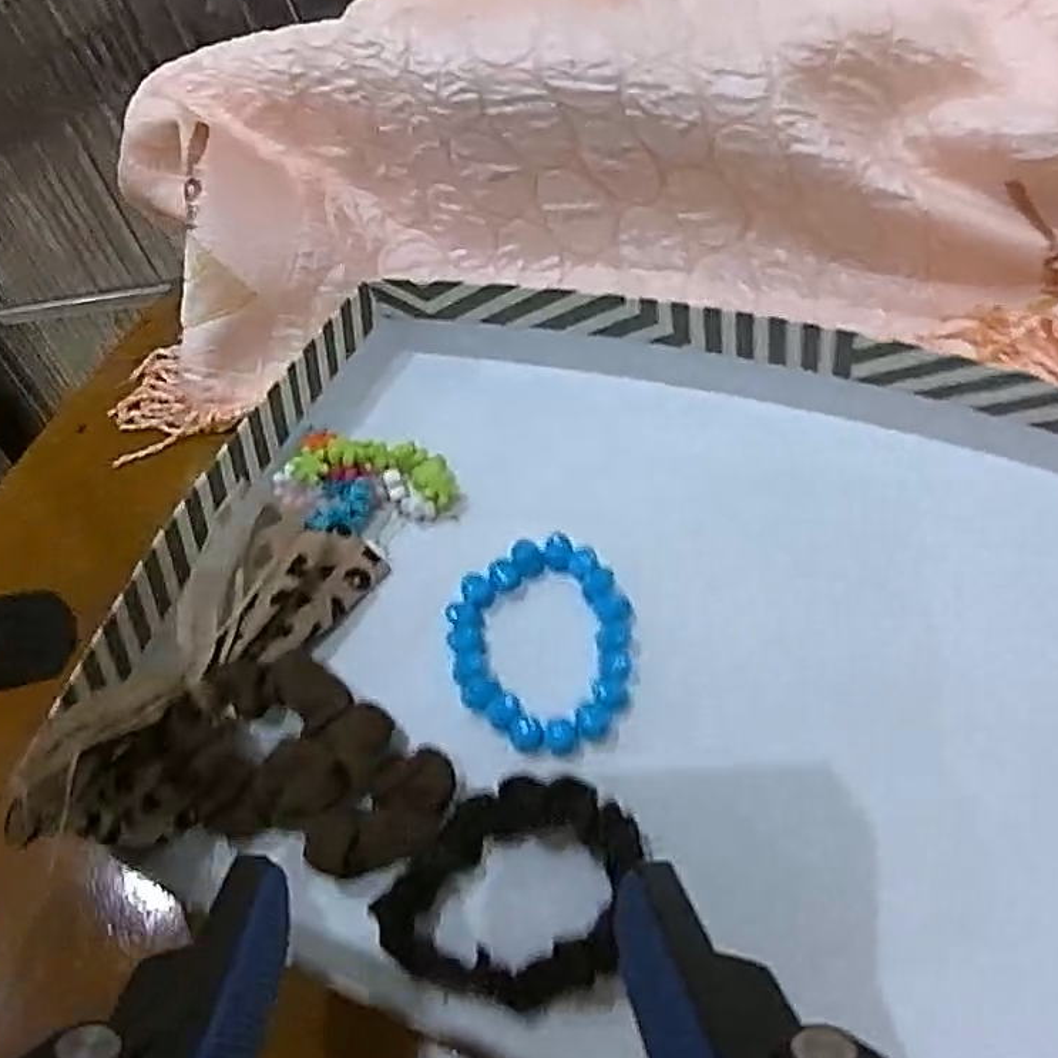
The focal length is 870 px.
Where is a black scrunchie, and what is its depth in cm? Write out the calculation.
Location: (519, 810)
Edges: (449, 990), (608, 802)
Span in the image = √((608 − 449)² + (990 − 802)²) = 246 px
Actual span ≈ 6.0 cm
Distance from the camera = focal length × actual span / span in the image = 870 × 6.0 / 246 = 21.2 cm
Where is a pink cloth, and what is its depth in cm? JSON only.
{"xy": [803, 64], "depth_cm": 24.1}
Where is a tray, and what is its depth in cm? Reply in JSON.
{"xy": [961, 746], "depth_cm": 20.0}
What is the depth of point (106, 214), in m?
0.864
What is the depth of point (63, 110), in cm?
73.5
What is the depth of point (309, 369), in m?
0.303
